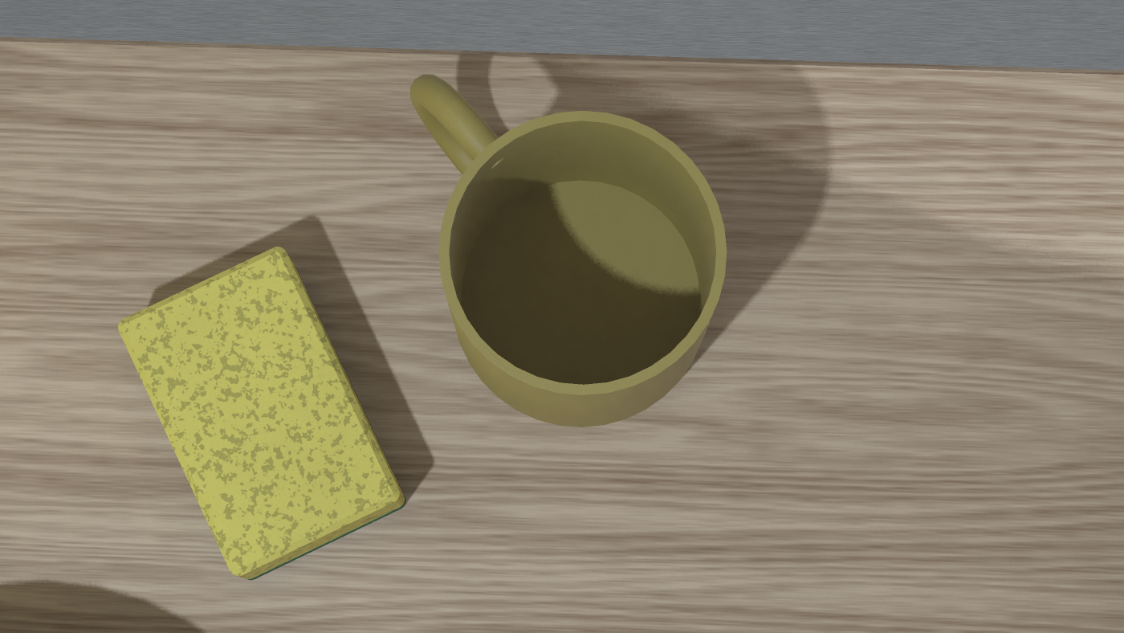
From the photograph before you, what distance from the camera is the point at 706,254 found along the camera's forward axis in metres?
0.77

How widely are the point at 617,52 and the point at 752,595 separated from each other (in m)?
0.70

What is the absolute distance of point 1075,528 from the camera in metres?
0.81

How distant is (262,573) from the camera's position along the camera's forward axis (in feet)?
2.63

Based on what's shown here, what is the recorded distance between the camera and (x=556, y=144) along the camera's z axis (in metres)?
0.77

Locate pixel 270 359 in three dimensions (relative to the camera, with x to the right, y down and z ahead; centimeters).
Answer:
(-8.9, 1.3, 78.6)

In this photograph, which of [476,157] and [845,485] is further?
[845,485]

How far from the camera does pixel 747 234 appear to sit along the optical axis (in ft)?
2.71

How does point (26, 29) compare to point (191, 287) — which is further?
point (26, 29)

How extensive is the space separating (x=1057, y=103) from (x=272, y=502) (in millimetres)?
283

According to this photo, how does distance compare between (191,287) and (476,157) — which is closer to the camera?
(476,157)

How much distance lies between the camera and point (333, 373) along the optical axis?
2.577ft

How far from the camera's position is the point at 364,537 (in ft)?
2.67

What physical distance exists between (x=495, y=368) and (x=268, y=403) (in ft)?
0.28

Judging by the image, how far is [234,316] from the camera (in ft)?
2.58

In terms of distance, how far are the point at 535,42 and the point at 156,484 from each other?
0.69 meters

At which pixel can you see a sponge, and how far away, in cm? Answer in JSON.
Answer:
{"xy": [261, 414], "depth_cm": 78.4}

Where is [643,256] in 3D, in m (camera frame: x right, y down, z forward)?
(0.026, -0.019, 0.822)
